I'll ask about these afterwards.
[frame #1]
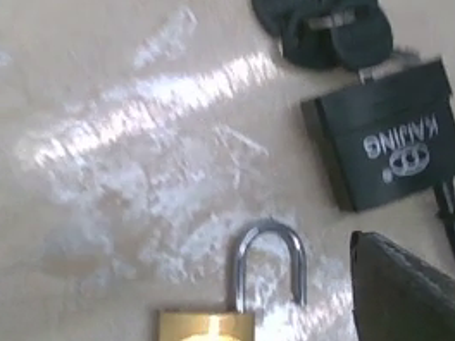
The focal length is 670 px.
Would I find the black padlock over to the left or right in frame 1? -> Right
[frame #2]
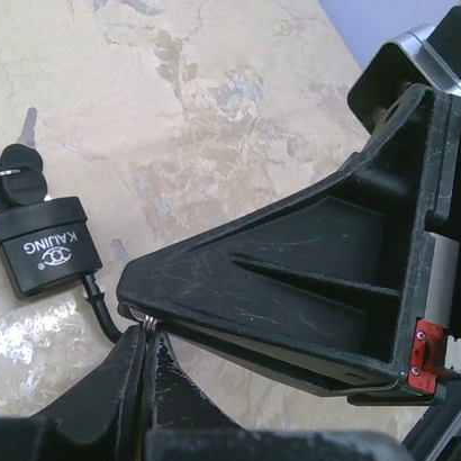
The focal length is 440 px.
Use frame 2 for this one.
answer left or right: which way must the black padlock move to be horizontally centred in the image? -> Right
